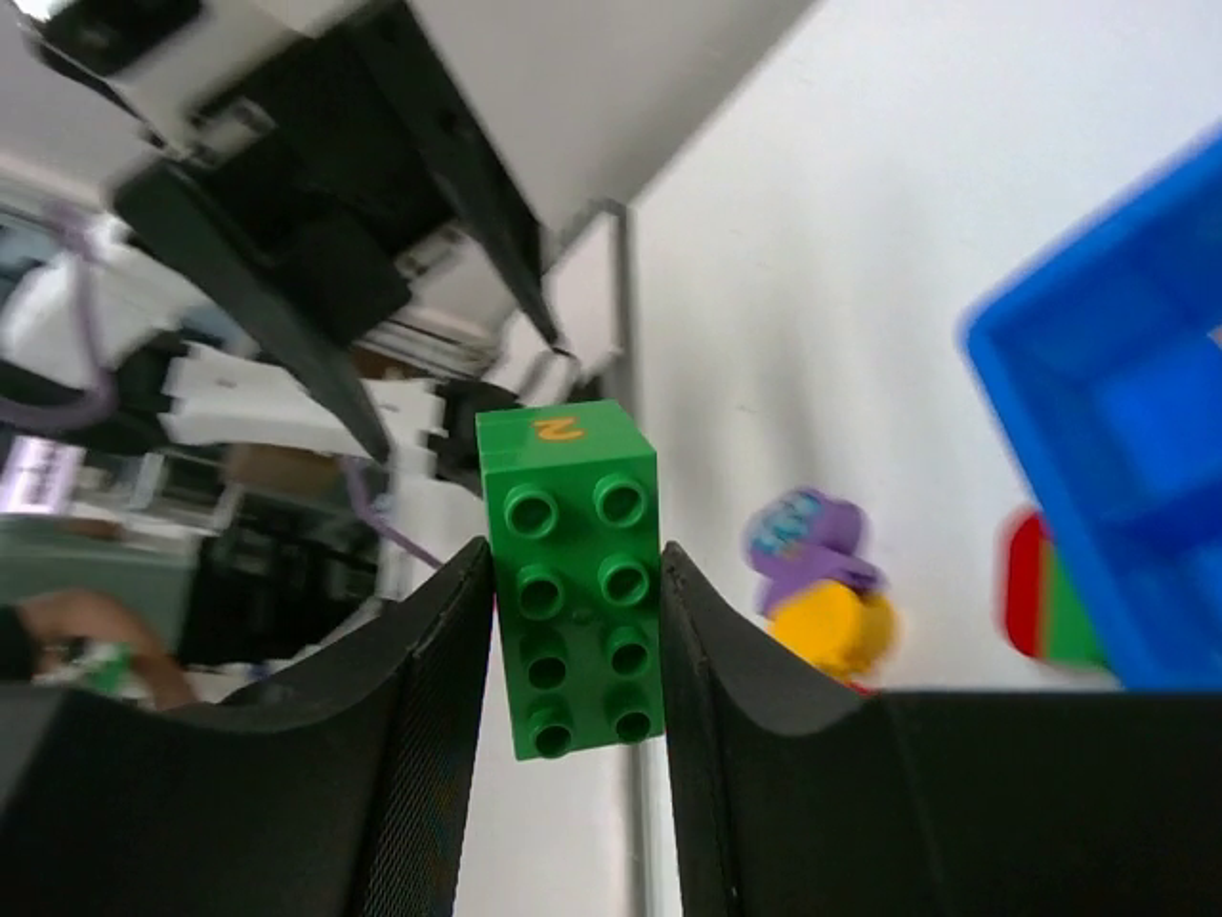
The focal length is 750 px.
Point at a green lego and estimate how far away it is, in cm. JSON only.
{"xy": [569, 469], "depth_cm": 13.2}
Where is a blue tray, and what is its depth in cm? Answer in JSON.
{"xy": [1096, 352], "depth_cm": 30.3}
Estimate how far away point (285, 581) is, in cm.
234.0
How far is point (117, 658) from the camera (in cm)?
100.9
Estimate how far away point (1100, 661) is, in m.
0.27
